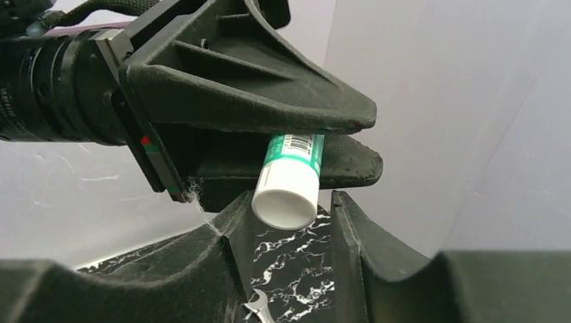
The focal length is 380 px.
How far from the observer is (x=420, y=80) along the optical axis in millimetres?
678

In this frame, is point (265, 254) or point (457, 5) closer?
point (457, 5)

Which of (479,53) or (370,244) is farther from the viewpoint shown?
(479,53)

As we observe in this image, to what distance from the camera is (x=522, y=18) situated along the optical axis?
1.729ft

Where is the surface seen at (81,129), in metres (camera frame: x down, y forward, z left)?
(-0.015, 0.187, 0.096)

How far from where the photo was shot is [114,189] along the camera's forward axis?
2.293ft

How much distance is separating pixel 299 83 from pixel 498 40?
1.821 feet

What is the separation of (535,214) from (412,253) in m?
0.60

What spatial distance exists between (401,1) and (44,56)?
0.64 metres

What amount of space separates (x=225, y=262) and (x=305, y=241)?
73.1 cm

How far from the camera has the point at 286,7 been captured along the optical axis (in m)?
0.24

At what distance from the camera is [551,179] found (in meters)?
0.53

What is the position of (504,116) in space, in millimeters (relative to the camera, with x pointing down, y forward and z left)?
(-70, 574, -346)

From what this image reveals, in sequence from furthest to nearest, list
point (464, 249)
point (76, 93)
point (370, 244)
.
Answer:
1. point (464, 249)
2. point (76, 93)
3. point (370, 244)

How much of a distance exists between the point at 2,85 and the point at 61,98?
0.108 ft

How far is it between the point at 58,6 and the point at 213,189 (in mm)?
490

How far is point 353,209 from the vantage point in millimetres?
115

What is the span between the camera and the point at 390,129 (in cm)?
75.3

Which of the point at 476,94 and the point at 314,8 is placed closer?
the point at 476,94

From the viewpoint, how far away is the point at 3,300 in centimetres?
3.4

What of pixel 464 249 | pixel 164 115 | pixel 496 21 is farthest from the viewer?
pixel 464 249

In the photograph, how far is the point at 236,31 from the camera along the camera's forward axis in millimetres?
169

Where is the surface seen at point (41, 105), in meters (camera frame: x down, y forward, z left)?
(-0.026, 0.184, 0.114)
